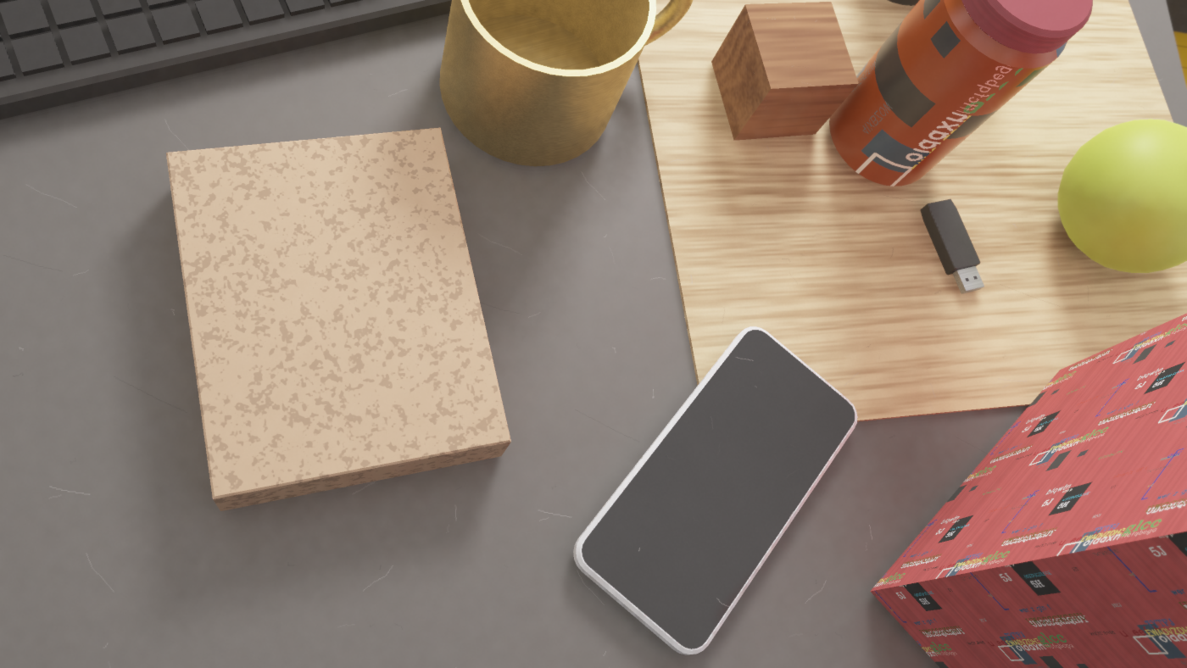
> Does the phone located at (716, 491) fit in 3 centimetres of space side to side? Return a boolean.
false
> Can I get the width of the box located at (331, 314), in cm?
I'd say 11.4 centimetres.
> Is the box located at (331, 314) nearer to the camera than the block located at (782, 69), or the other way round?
That's the box.
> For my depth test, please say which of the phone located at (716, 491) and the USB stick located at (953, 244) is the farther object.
The USB stick is more distant.
